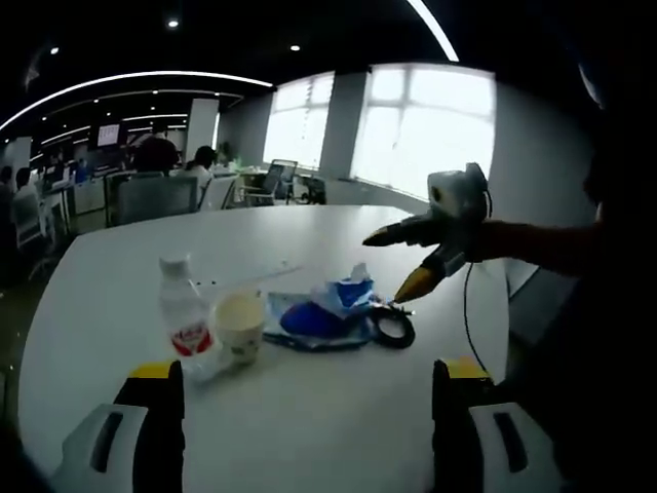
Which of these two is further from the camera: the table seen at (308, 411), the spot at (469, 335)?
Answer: The spot at (469, 335)
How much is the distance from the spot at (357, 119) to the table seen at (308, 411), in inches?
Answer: Approximately 127.4 inches
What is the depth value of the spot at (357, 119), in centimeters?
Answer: Approximately 255.2 centimeters
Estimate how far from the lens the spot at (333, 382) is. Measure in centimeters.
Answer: Approximately 27.6 centimeters
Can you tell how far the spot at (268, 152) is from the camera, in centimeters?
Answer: Approximately 427.3 centimeters
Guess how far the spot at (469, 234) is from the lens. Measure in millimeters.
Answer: Approximately 230 millimeters
